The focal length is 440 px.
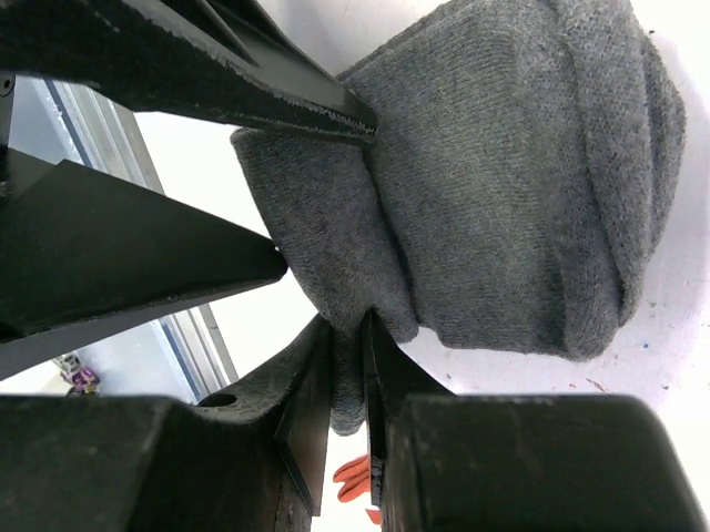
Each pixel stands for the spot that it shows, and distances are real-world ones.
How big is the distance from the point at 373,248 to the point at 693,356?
0.286ft

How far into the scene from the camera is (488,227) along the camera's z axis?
116mm

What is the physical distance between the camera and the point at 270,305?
0.747 ft

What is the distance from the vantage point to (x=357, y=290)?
13.0 cm

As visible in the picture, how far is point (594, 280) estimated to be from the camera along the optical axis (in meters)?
0.090

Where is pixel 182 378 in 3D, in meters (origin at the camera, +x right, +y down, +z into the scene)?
(-0.153, 0.097, 0.367)

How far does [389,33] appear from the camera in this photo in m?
0.117

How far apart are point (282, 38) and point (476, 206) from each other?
0.206 ft

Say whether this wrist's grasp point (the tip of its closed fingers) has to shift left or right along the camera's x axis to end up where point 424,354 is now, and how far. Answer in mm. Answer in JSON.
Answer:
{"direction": "right", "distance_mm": 29}

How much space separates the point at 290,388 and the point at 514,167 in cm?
7.1

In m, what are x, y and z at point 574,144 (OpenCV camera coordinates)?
(0.039, -0.022, 0.081)

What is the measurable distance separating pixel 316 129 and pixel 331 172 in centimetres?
2.8

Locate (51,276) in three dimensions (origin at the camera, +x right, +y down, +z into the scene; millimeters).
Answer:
(-67, 3, 92)

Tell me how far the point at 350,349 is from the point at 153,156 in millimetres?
168

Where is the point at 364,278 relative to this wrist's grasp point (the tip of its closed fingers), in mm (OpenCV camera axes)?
(5, -14, -19)

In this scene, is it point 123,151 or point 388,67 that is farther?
point 123,151

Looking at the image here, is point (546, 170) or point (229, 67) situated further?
point (546, 170)

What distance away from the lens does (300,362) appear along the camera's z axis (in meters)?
0.096

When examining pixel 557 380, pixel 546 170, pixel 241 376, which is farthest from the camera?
pixel 241 376

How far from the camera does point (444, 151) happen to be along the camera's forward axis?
0.377 feet

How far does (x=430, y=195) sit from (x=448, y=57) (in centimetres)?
3.6

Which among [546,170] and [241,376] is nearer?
[546,170]

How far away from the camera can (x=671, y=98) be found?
3.10 inches

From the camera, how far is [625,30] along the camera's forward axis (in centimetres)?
7.4

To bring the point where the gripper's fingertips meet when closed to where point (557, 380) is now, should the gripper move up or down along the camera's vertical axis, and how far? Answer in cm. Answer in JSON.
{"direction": "down", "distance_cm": 1.8}

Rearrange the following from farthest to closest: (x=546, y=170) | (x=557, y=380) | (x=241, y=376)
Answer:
(x=241, y=376)
(x=557, y=380)
(x=546, y=170)

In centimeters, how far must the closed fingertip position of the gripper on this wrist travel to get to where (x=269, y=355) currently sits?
12.4
